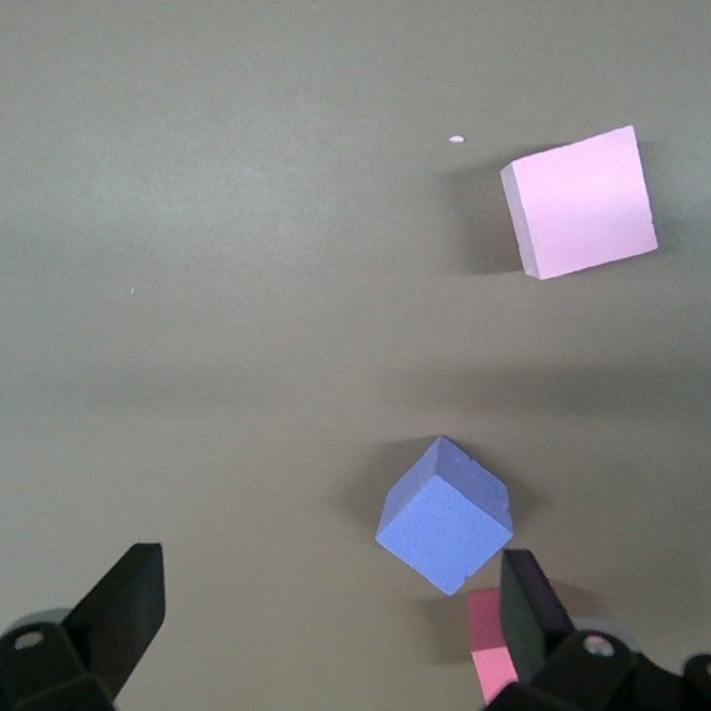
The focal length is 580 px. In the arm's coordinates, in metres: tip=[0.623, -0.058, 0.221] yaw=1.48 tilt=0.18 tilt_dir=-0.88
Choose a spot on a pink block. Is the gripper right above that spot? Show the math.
Pink block: at (579, 208)
Where the gripper would land: (397, 382)
Offset right in the image ≈ 0.098 m
Offset up in the image ≈ 0.108 m
Image right, in the arm's axes = (cos(yaw), sin(yaw)) = (cos(1.48), sin(1.48)) = (0.091, 0.996)
Image up, in the arm's axes = (-sin(yaw), cos(yaw)) = (-0.996, 0.091)
Move = offset right × image right + offset up × image up = 0.098 × (0.091, 0.996) + 0.108 × (-0.996, 0.091) = (-0.099, 0.107) m
Goal = tip + move = (0.623, -0.058) + (-0.099, 0.107) = (0.524, 0.049) m
Distance to move = √((-0.099)² + 0.107²) = 0.146 m
Lined up (within 0.02 m)? 0.146 ≥ 0.02, so no
